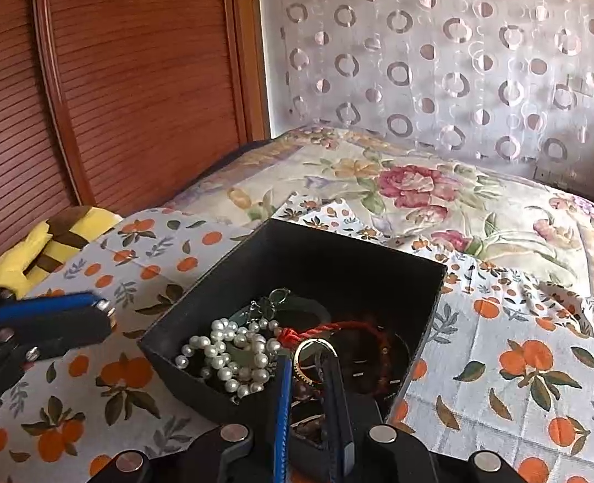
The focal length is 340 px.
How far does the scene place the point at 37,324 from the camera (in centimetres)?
10.0

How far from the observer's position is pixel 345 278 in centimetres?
21.9

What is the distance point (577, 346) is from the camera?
177 millimetres

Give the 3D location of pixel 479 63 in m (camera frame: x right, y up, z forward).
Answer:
(0.953, 0.990, 1.446)

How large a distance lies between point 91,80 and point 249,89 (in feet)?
2.228

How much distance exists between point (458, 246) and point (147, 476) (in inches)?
30.51

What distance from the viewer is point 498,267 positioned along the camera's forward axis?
0.656 meters

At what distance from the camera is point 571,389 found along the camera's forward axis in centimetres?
15.3

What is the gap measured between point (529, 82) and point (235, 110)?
149.5 cm

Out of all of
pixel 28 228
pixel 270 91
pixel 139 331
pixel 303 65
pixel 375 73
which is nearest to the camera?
pixel 139 331

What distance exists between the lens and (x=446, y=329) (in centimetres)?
21.2

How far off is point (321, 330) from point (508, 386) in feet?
0.413

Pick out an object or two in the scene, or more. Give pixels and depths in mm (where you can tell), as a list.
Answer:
- gold ring (313, 359)
- pearls (231, 353): 180 mm

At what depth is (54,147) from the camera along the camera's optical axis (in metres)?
0.686

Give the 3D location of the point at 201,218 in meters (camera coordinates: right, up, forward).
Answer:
(-0.106, 0.027, 0.367)

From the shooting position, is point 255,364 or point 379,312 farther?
point 379,312

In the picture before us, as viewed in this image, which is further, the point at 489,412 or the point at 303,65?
the point at 303,65

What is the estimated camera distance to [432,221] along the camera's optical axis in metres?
0.835
